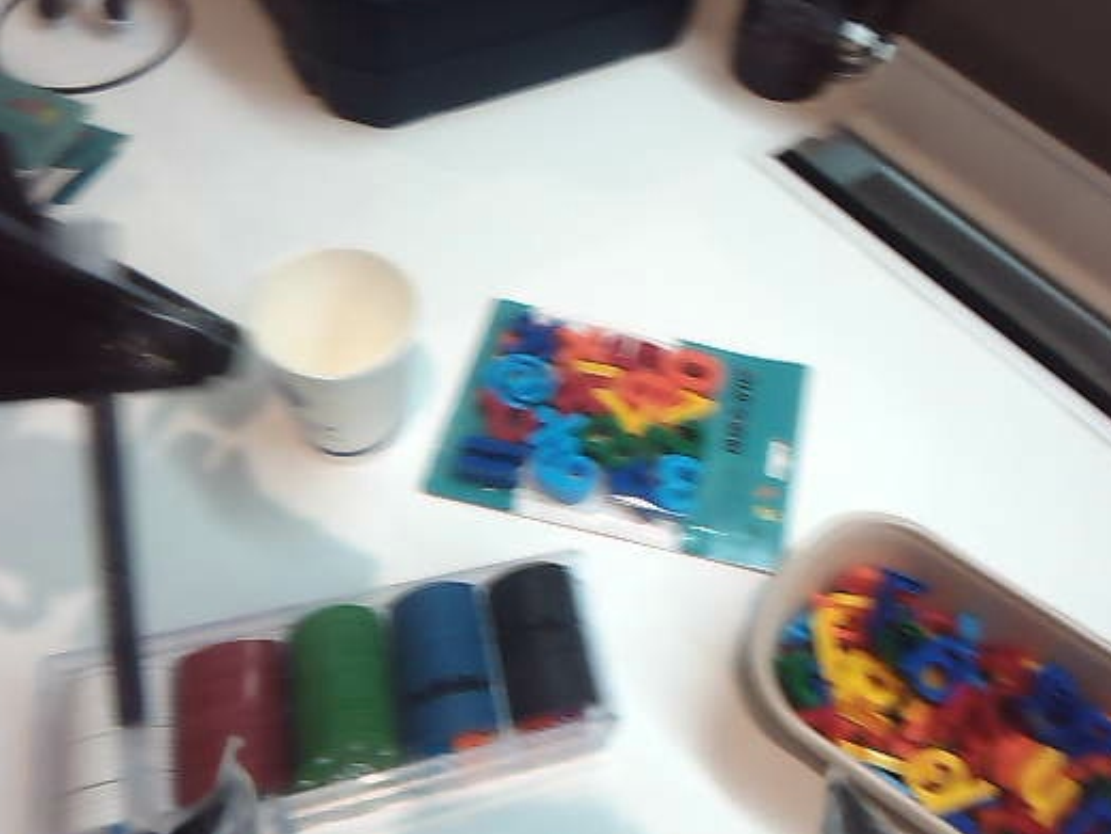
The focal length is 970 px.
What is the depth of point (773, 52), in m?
0.645
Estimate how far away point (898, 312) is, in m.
0.566
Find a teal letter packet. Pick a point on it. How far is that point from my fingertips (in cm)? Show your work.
Where the fingertips would meet: at (533, 797), depth ≈ 9.6 cm
Teal letter packet: at (613, 425), depth ≈ 48.4 cm
Ahead = object depth - fingertip depth = 48.4 - 9.6 = 38.8 cm
Right of the fingertips ≈ 0.3 cm
Down from the fingertips ≈ -3.4 cm
Straight-line distance = √(ahead² + right² + down²) = √(38.8² + 0.3² + (-3.4)²) = 38.9 cm
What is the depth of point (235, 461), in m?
0.464
